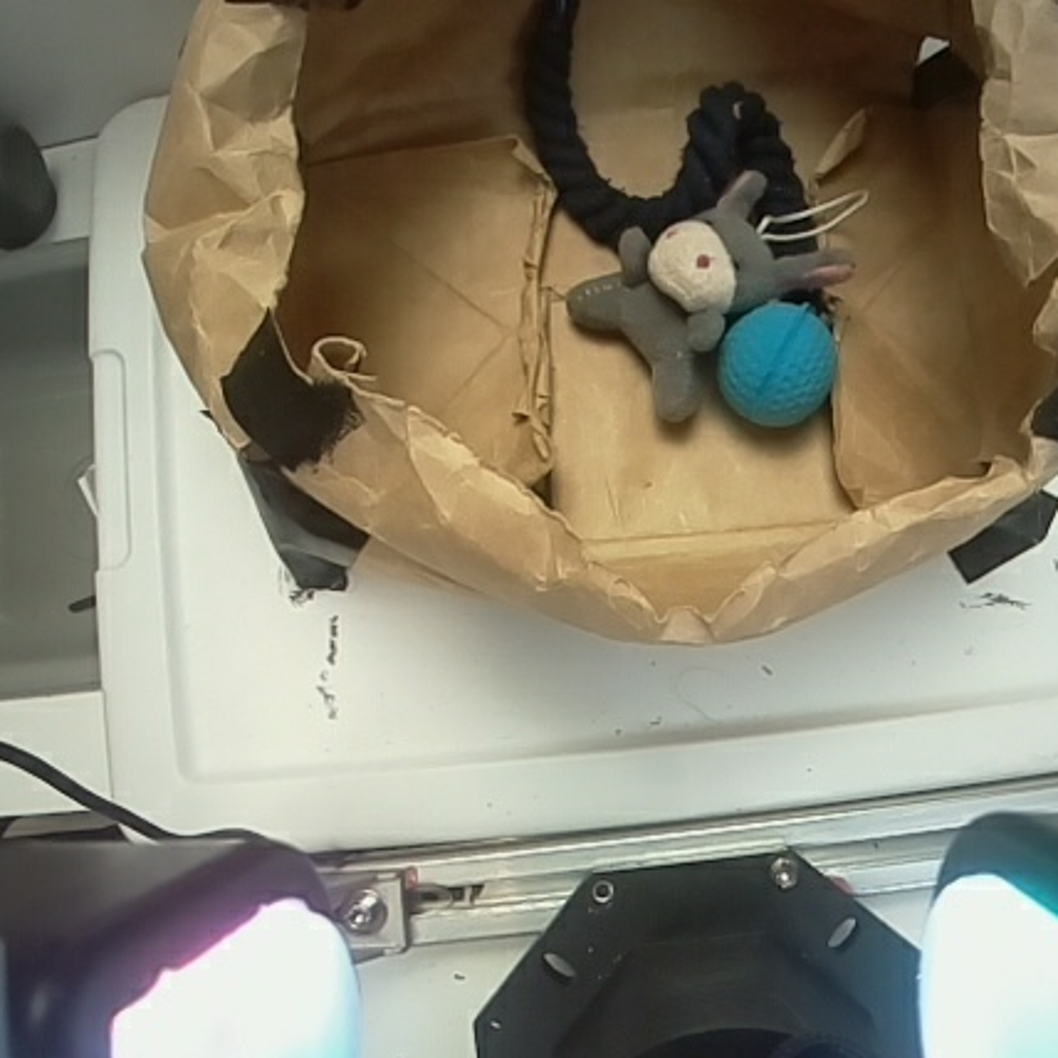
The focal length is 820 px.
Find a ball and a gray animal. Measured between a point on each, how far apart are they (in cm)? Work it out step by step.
Ball: at (779, 352), depth ≈ 26.0 cm
Gray animal: at (676, 295), depth ≈ 25.7 cm
Difference across the image ≈ 3.8 cm
Depth difference = 26.0 − 25.7 = 0.3 cm
Total distance = √(difference across the image² + depth difference²) = √(3.8² + 0.3²) = 3.8 cm
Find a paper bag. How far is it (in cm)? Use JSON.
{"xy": [362, 253], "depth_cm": 29.6}
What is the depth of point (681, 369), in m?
0.271
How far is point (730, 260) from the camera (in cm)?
25.4
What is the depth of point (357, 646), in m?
0.290
